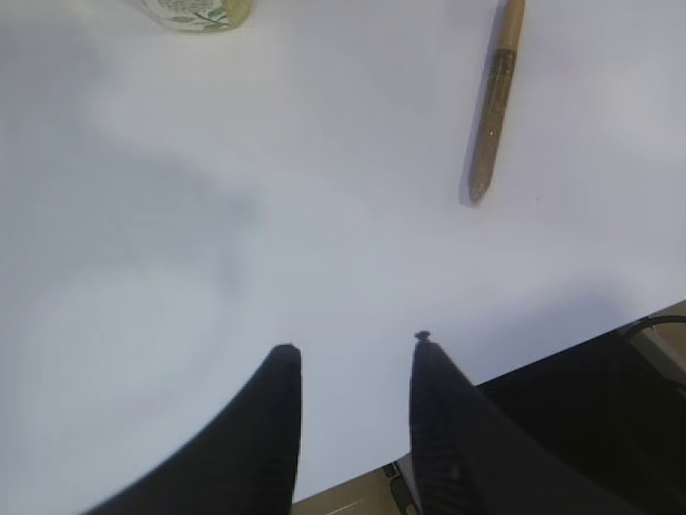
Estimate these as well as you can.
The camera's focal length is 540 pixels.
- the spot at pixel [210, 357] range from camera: 35.2cm
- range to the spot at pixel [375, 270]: 35.0cm
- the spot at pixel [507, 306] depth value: 35.4cm
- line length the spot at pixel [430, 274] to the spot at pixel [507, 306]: 5.5cm
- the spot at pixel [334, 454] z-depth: 35.9cm
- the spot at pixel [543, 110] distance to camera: 34.5cm
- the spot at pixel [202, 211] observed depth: 34.4cm
